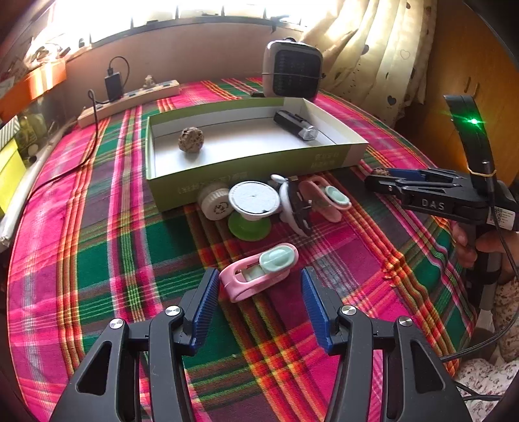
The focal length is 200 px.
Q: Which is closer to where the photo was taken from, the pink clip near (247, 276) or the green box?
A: I'd say the pink clip.
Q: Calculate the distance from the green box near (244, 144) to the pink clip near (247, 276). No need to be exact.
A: I get 17 cm.
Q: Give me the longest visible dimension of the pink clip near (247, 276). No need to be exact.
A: I'd say 5 cm.
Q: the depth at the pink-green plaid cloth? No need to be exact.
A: It's roughly 12 cm from the lens.
